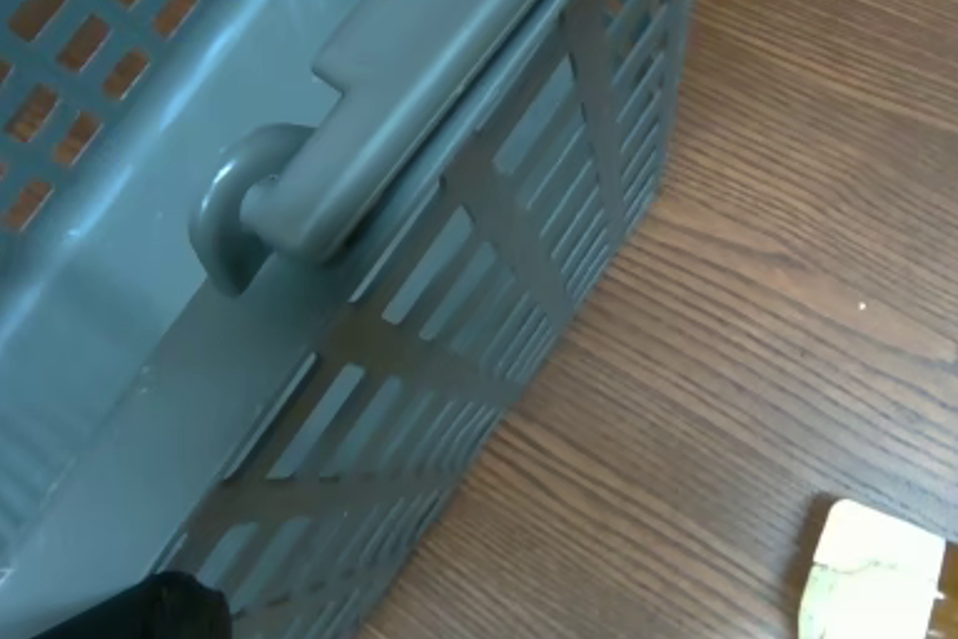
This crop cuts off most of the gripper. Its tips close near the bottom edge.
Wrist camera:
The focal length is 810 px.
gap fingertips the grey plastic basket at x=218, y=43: 0.392 m
